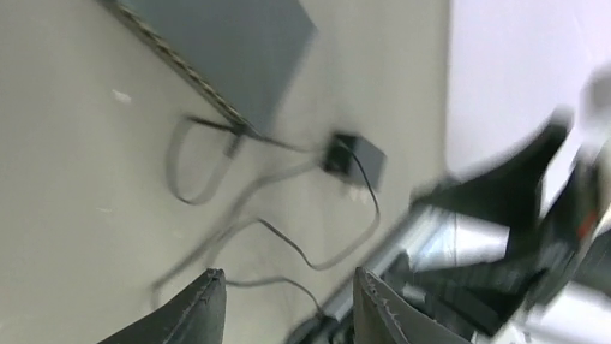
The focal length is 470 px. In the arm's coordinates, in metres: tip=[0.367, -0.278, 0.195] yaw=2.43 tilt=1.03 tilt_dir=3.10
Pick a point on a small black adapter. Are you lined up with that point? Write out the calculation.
Small black adapter: pixel (346, 146)
Spot straight below the gripper: (33, 195)
Error right in the picture ≈ 0.296 m
Error up in the picture ≈ -0.008 m (measured in the arm's xy plane; from this camera angle, the point appears above the landing spot)
Picture right, in the arm's axes = (cos(yaw), sin(yaw)) = (cos(2.43), sin(2.43)) = (-0.757, 0.653)
Picture up, in the arm's axes = (-sin(yaw), cos(yaw)) = (-0.653, -0.757)
Move = error right × picture right + error up × picture up = 0.296 × (-0.757, 0.653) + (-0.008) × (-0.653, -0.757) = (-0.219, 0.199) m
Target = tip + move = (0.367, -0.278) + (-0.219, 0.199) = (0.148, -0.079) m
Distance to move = √((-0.219)² + 0.199²) = 0.296 m
Lined up (within 0.02 m)? 0.296 ≥ 0.02, so no
